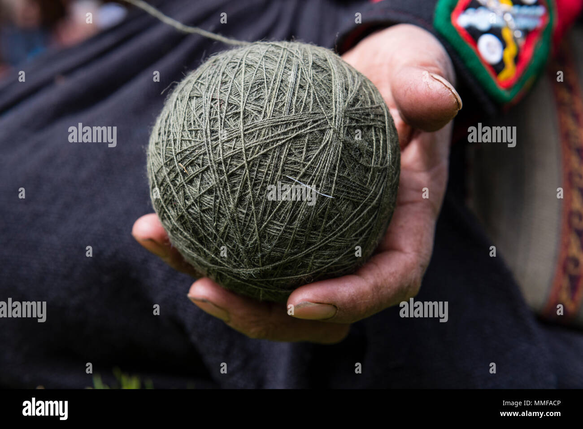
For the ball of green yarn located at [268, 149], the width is 10.0 cm.
